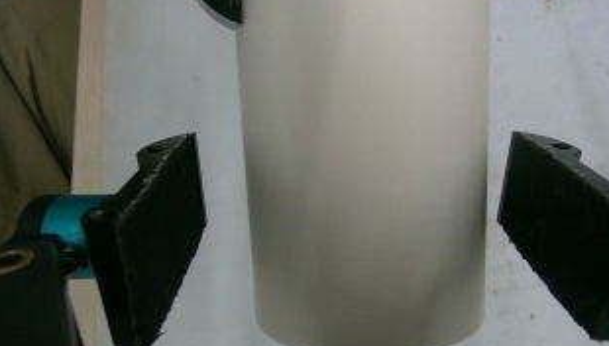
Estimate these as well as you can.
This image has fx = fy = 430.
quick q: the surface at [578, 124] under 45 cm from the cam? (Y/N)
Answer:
Y.
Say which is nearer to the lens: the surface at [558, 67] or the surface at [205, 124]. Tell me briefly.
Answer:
The surface at [205, 124] is nearer.
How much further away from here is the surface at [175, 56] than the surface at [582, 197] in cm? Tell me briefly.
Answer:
15.3 cm more distance.
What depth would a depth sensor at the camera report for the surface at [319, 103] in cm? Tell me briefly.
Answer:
It's roughly 7.1 cm from the lens.
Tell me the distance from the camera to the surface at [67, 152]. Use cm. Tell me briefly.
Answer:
Looks like 29.7 cm.
